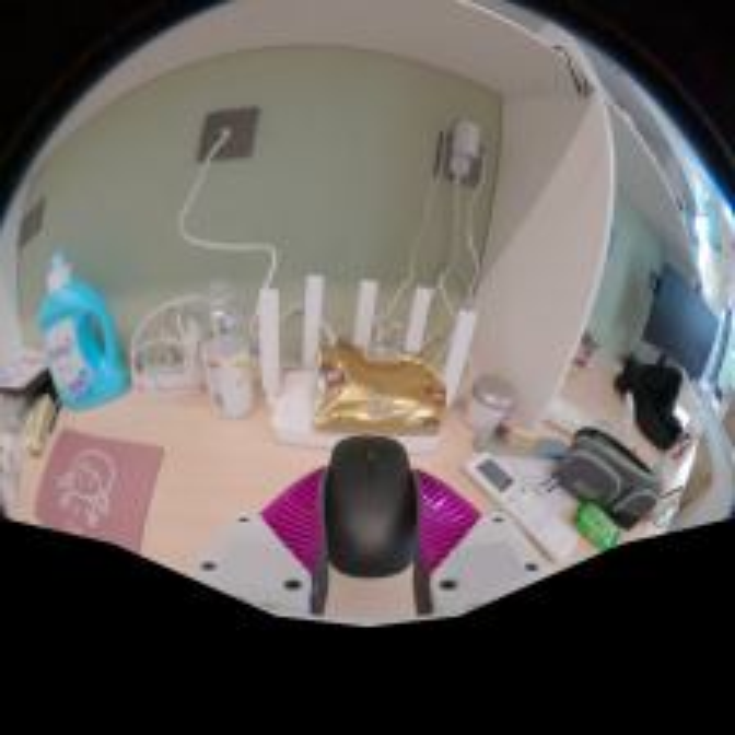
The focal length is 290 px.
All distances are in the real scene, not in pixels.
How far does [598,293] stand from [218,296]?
943 mm

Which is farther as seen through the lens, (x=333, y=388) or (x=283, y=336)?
(x=283, y=336)

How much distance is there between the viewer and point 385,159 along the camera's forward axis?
35.9 cm

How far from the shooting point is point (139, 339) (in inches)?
15.75

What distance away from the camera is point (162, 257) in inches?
13.65

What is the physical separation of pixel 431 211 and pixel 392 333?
0.719 feet

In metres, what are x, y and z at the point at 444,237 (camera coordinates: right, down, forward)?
(0.133, -0.224, 0.453)

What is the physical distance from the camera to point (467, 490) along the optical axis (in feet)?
1.058

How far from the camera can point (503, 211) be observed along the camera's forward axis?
16.01 inches

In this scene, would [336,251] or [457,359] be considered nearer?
[457,359]

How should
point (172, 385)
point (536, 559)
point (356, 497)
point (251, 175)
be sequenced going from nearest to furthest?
point (536, 559) → point (356, 497) → point (251, 175) → point (172, 385)

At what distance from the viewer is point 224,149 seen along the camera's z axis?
11.20 inches

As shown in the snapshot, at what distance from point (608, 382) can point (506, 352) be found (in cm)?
57.3

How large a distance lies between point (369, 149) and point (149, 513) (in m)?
0.572

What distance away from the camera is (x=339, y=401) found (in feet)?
1.080

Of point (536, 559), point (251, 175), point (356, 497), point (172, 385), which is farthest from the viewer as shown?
point (172, 385)

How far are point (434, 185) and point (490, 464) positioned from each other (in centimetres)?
43.4

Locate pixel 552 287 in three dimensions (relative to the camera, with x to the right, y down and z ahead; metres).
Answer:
(0.261, -0.112, 0.333)

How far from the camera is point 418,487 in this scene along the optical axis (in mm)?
122

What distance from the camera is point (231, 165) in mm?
308

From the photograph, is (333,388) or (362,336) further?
(362,336)

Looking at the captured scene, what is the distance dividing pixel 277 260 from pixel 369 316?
0.558ft

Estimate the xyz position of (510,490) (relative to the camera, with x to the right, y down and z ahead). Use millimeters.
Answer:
(176, 153, 299)
